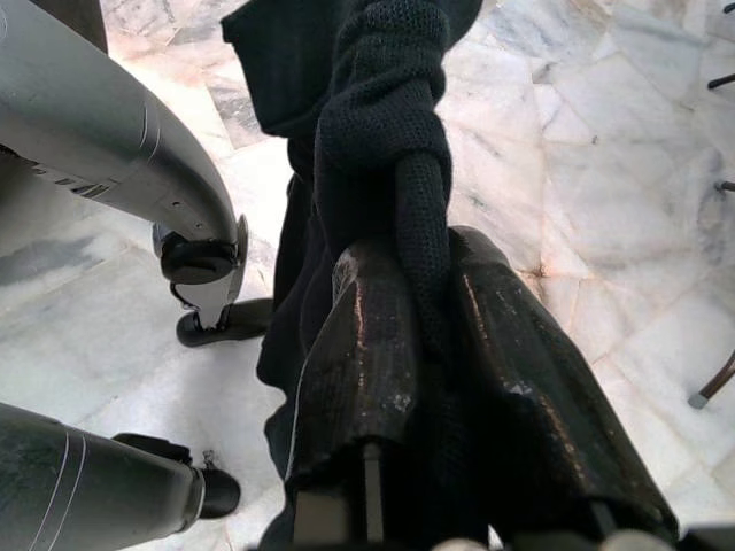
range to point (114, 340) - 73.4 centimeters
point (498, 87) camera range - 110.7 centimeters
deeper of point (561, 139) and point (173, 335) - Point (561, 139)
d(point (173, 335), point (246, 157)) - 37.9 centimeters
